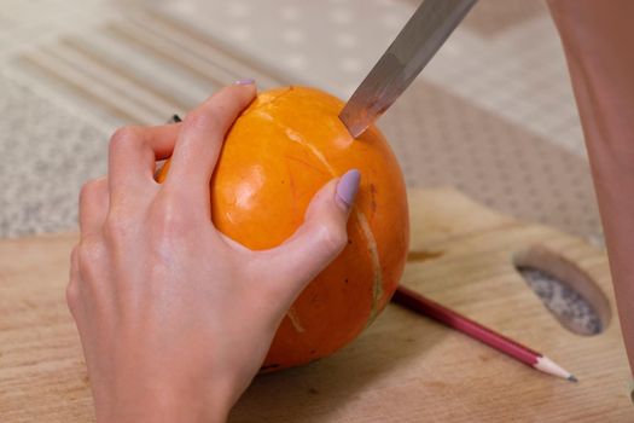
1. Who is nearer to the camera, the red pencil @ x=478, y=332 or the orange pumpkin @ x=283, y=198?
the orange pumpkin
2. What's the z-distance of the spot at x=610, y=79 from the camera? Round it.
58 cm
3. Am I right that the spot at x=222, y=151 is closer to the camera than the spot at x=79, y=160, or not?
yes
4. Estimate how far from the lens the spot at x=198, y=328 is. Round it.
59 cm
5. What's the as-the-crow-flies distance from the orange pumpkin @ x=283, y=198 to the red pencil @ x=478, y=332? Round it.
17 cm
6. What's the distance between the spot at x=79, y=160 and the spot at x=222, y=151? Round it.
34 cm
